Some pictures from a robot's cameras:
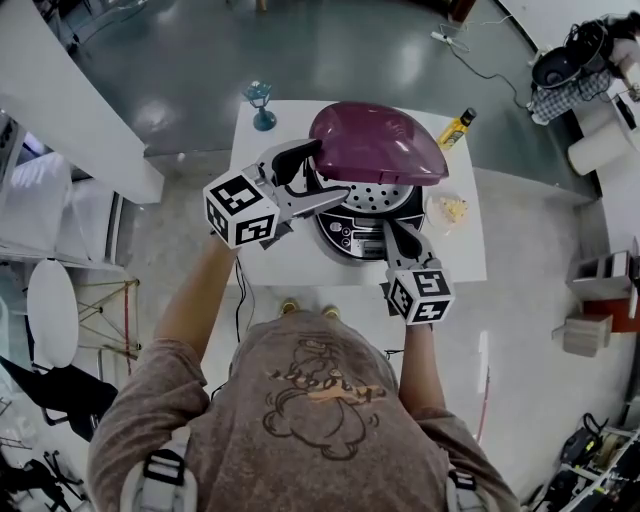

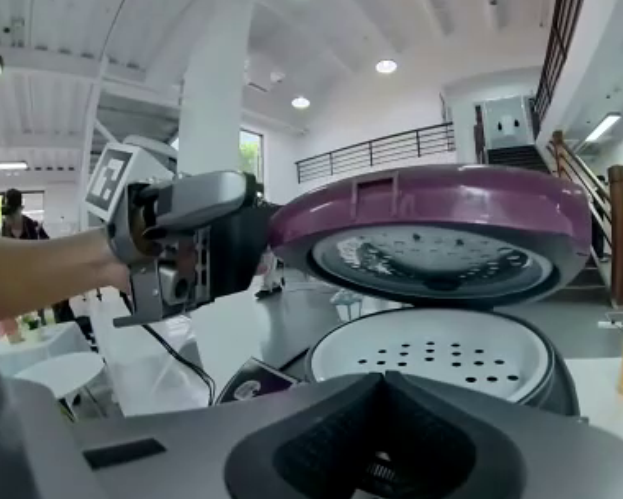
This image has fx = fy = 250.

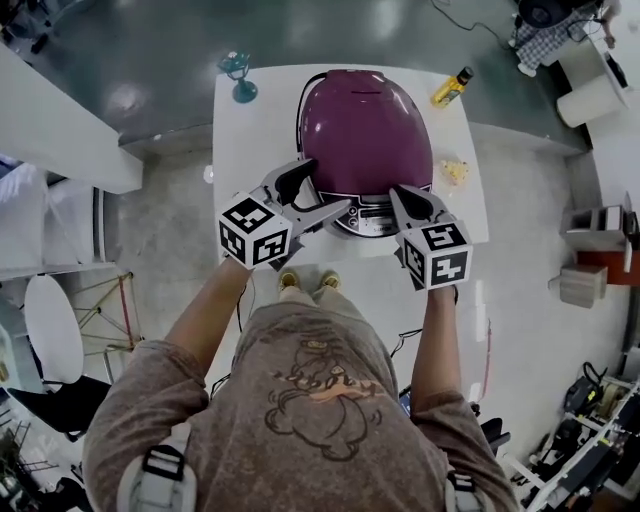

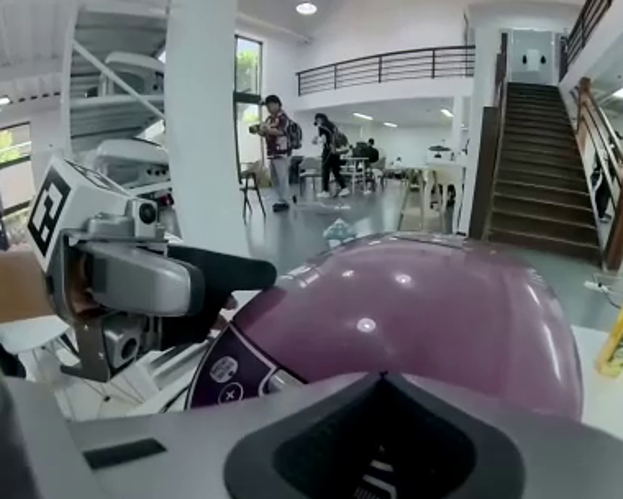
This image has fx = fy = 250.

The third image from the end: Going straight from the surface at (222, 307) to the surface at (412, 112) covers seven hundred twenty-three centimetres.
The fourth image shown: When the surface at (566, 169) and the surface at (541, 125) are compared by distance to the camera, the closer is the surface at (566, 169).
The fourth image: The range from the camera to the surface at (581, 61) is one hundred sixty-nine centimetres.
